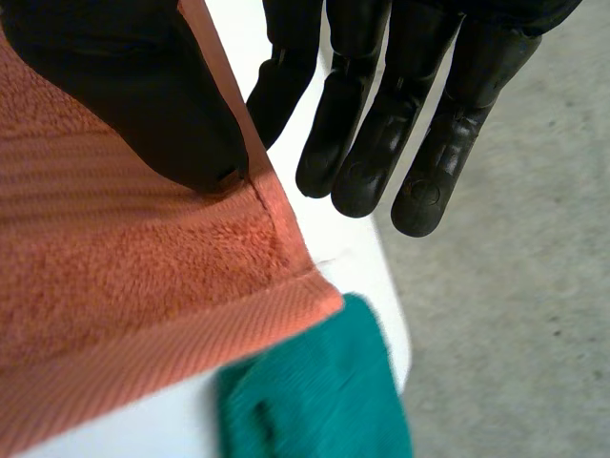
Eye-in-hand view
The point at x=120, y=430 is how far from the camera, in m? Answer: About 0.173 m
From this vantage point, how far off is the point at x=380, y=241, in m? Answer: About 0.605 m
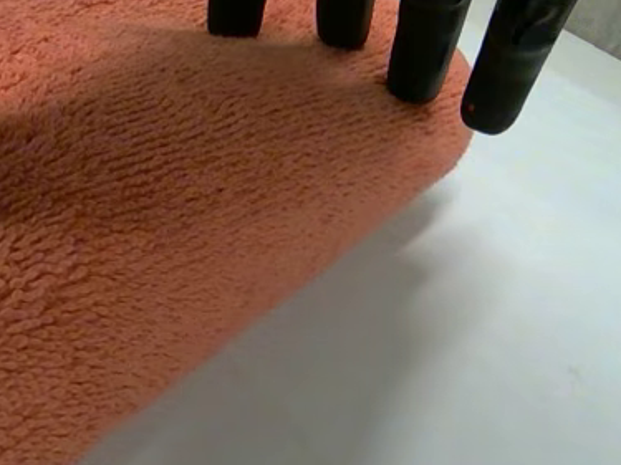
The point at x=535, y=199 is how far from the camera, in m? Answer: About 0.272 m
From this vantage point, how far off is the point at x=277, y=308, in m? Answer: About 0.163 m
